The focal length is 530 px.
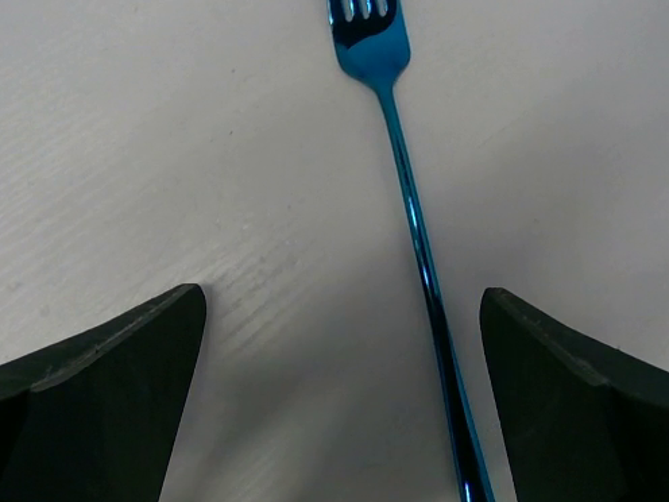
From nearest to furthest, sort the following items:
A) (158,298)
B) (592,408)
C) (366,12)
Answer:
(592,408)
(158,298)
(366,12)

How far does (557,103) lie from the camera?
162mm

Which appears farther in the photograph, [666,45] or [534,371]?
[666,45]

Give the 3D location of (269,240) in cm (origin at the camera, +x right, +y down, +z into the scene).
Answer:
(-1.9, -0.3, 15.3)

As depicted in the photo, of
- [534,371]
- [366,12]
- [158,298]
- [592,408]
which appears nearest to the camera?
[592,408]

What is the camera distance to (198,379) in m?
0.15

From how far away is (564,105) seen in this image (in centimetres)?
16.2

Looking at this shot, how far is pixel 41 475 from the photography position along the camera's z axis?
7.9 cm

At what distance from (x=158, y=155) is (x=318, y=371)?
7.7 centimetres

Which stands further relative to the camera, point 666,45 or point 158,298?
point 666,45

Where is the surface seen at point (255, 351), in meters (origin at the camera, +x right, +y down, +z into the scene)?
(-0.022, 0.028, 0.150)

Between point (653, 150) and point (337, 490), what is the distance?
0.466 ft

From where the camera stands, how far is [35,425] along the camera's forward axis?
77 millimetres

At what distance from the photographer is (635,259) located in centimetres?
15.8

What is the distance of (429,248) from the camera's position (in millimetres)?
155

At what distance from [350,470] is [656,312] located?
10.4 centimetres

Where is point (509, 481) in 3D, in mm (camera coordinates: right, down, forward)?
(50, 66, 149)

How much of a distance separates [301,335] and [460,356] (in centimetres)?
4.7

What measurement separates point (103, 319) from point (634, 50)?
183mm

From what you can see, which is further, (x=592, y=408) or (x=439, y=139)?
(x=439, y=139)

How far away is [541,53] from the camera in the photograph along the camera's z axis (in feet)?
0.53

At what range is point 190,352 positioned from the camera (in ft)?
0.47

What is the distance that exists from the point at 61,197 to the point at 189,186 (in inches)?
1.40
